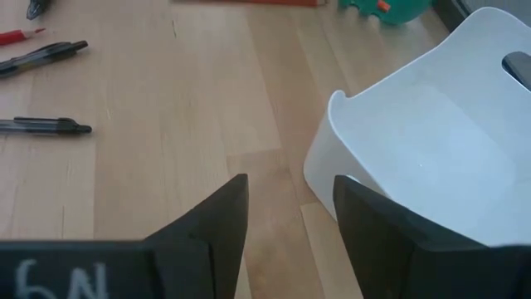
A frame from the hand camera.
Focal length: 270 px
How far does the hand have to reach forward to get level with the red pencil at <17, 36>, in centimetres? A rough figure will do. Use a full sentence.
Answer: Looking down the gripper's axis, the fingertips are behind the red pencil at <17, 36> by 15 centimetres.
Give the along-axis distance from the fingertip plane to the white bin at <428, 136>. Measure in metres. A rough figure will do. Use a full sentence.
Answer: The forward distance from the fingertips along the gripper's pointing direction to the white bin at <428, 136> is 0.14 metres.
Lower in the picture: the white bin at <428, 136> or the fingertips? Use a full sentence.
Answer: The fingertips are lower in the picture.
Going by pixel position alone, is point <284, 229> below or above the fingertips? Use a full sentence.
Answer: In the frame, point <284, 229> is below the fingertips.
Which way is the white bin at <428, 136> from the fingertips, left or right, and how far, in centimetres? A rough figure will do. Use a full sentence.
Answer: The horizontal offset in the image from the tool tip to the white bin at <428, 136> is 14 centimetres right.
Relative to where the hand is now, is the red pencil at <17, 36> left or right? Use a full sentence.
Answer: For alignment with the red pencil at <17, 36>, the direction of travel is left.
